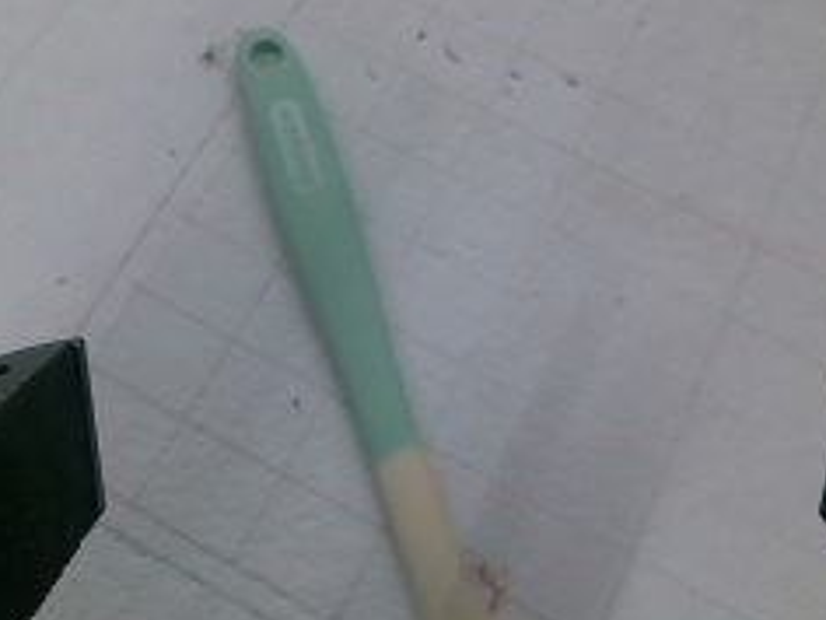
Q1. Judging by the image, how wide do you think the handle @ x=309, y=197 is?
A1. 0.017 metres

